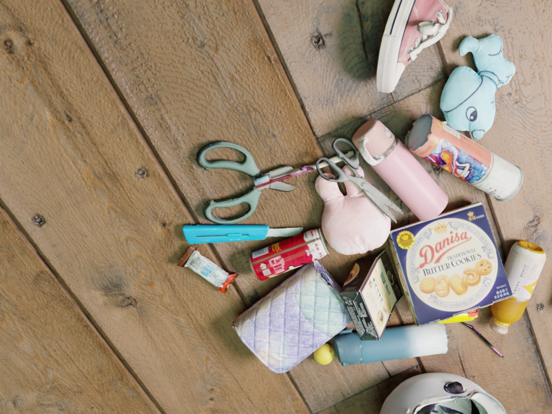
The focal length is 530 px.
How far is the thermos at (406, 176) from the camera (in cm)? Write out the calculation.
Opposite edges: (360, 126), (440, 214)
Real size across the line of sight ~ 20.1 cm
Apparent size = sqrt((440 - 360)**2 + (214 - 126)**2) = 119 px
Distance from the camera = focal length * real size / apparent size = 530 * 20.1 / 119 = 89.5 cm
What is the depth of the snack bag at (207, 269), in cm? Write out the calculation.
Opposite edges: (183, 254), (231, 284)
Real size across the line of sight ~ 9.8 cm
Apparent size = sqrt((231 - 183)**2 + (284 - 254)**2) = 57 px
Distance from the camera = focal length * real size / apparent size = 530 * 9.8 / 57 = 91.1 cm
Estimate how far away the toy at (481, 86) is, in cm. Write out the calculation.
Opposite edges: (497, 35), (456, 130)
Real size across the line of sight ~ 17.3 cm
Apparent size = sqrt((497 - 456)**2 + (130 - 35)**2) = 103 px
Distance from the camera = focal length * real size / apparent size = 530 * 17.3 / 103 = 89.0 cm
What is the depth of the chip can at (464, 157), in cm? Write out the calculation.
Opposite edges: (411, 127), (520, 187)
Real size across the line of sight ~ 21.3 cm
Apparent size = sqrt((520 - 411)**2 + (187 - 127)**2) = 124 px
Distance from the camera = focal length * real size / apparent size = 530 * 21.3 / 124 = 91.0 cm
